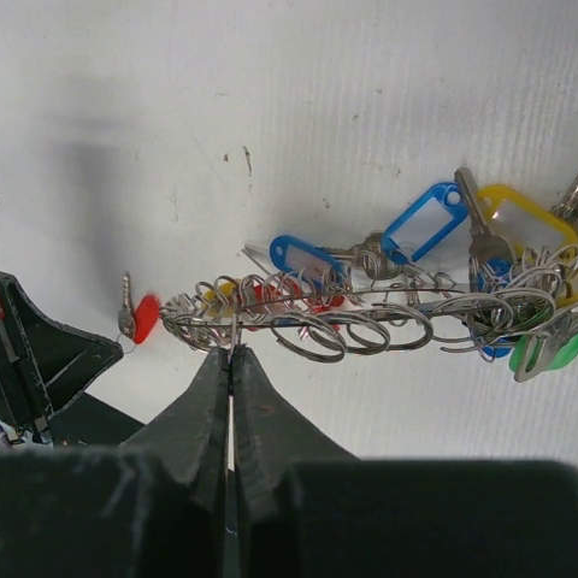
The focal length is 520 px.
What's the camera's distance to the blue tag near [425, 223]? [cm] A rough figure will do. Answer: Its depth is about 25 centimetres.
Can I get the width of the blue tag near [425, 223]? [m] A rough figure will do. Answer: I'd estimate 0.02 metres.
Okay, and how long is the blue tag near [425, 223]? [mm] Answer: I make the blue tag near [425, 223] about 45 millimetres.
